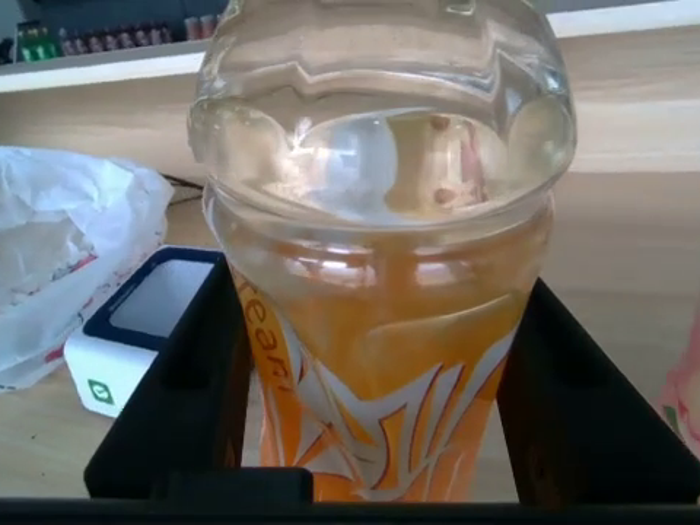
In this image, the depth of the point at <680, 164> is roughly 51 centimetres.
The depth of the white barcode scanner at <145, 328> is 29 centimetres.
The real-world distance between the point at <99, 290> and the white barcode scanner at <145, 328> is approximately 12 centimetres.
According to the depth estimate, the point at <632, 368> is 31 centimetres from the camera.
